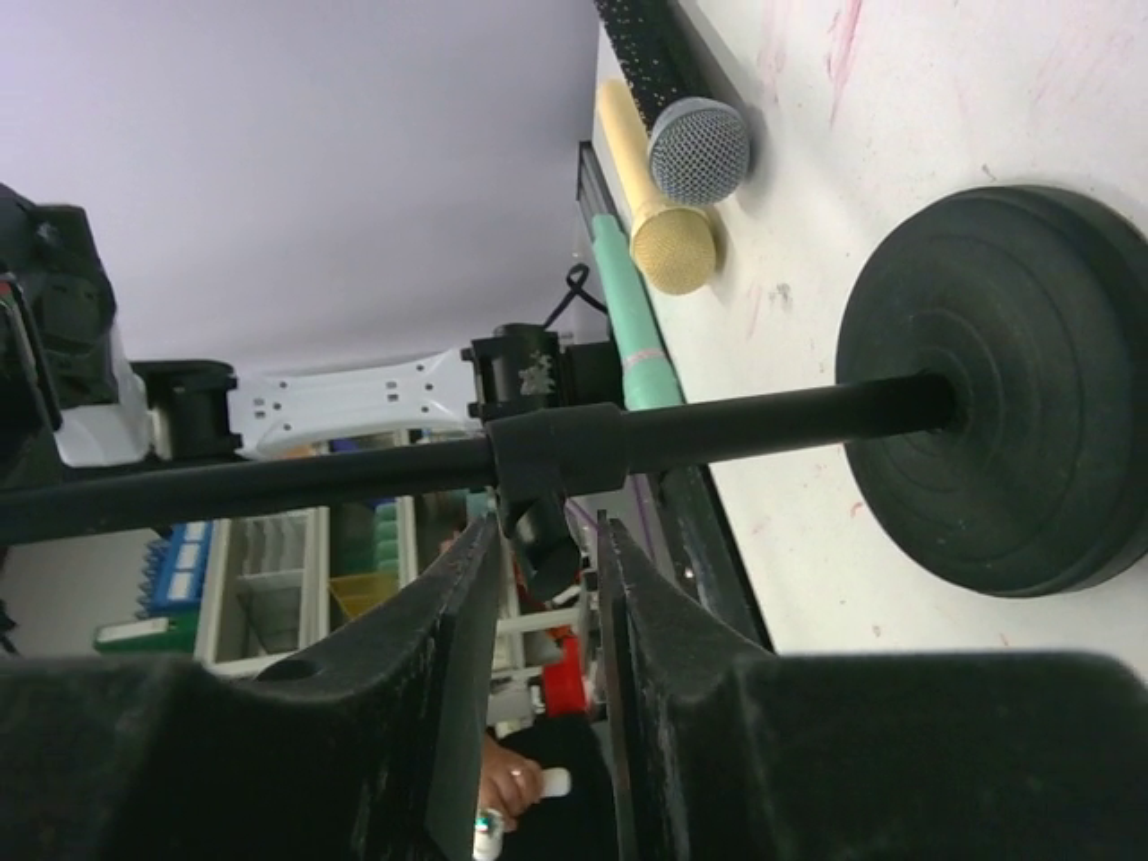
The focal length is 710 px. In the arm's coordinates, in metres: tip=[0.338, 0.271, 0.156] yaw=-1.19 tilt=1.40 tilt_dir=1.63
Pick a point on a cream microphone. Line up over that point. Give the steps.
Cream microphone: at (671, 234)
Where the gripper would land: (550, 527)
Gap right in the image ≈ -0.265 m (measured parallel to the ground, though from here the point appears right of the landing spot)
Gap up in the image ≈ -0.019 m (measured parallel to the ground, though from here the point appears above the landing spot)
Image right, in the arm's axes = (cos(yaw), sin(yaw)) = (cos(-1.19), sin(-1.19)) = (0.372, -0.928)
Image up, in the arm's axes = (-sin(yaw), cos(yaw)) = (0.928, 0.372)
Move = gap right × image right + gap up × image up = -0.265 × (0.372, -0.928) + (-0.019) × (0.928, 0.372) = (-0.116, 0.239) m
New position = tip + move = (0.338, 0.271) + (-0.116, 0.239) = (0.222, 0.510) m
Length of the move = √((-0.116)² + 0.239²) = 0.266 m
Lined up before moving (within 0.02 m)? 0.266 ≥ 0.02, so no
